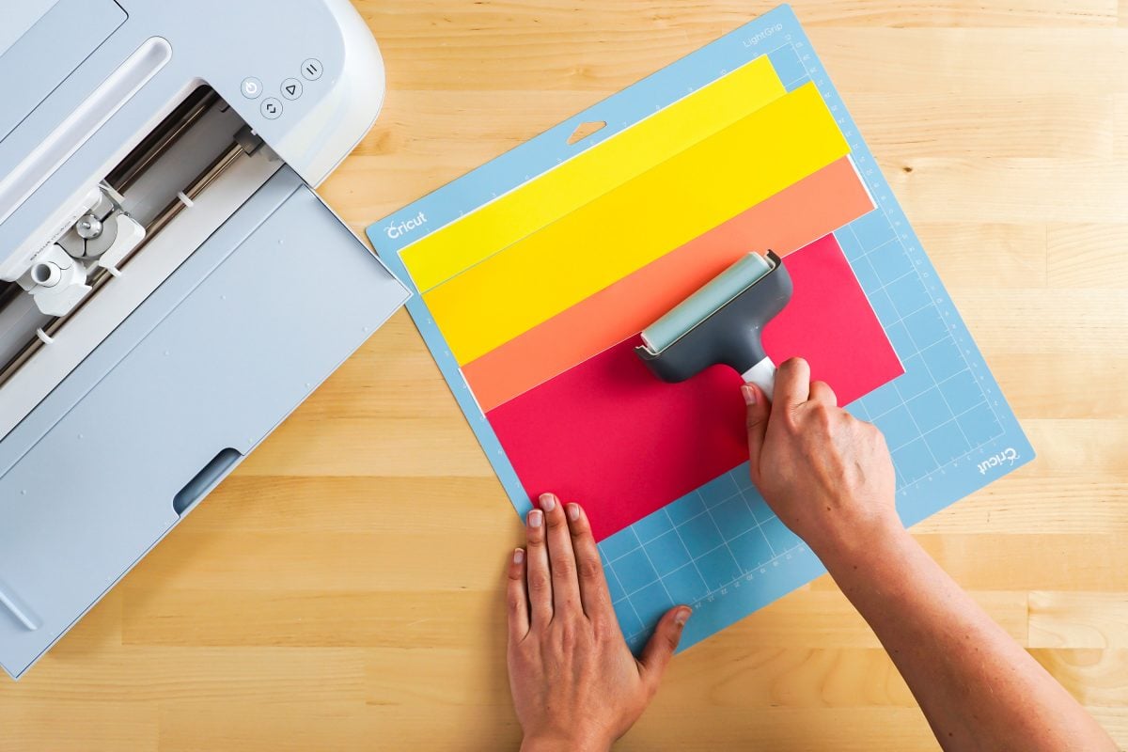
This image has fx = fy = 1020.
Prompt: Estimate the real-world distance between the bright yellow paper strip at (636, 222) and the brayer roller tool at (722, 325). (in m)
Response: 0.097 metres.

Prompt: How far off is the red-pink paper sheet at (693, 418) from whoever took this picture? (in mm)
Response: 714 millimetres.

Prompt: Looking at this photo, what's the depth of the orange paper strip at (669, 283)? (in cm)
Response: 70.6 centimetres.

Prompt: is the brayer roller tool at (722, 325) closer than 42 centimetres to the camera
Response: Nope.

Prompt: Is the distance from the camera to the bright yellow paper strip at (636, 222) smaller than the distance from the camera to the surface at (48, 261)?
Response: Nope.

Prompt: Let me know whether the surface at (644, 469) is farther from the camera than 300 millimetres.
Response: Yep.

